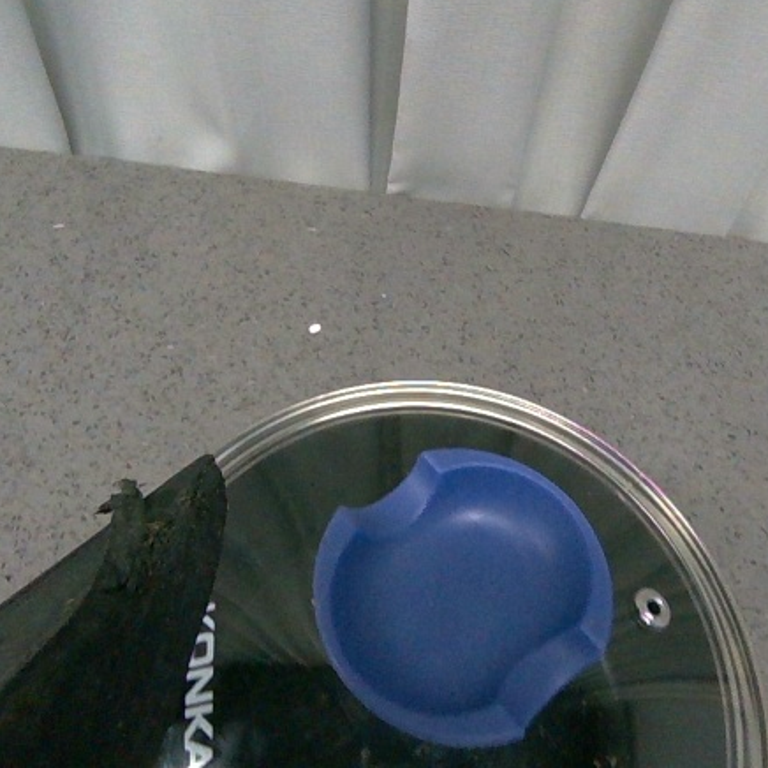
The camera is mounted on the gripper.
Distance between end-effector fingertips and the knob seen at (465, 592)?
Close to 46 millimeters.

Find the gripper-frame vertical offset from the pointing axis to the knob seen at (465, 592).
Go 41 millimeters down.

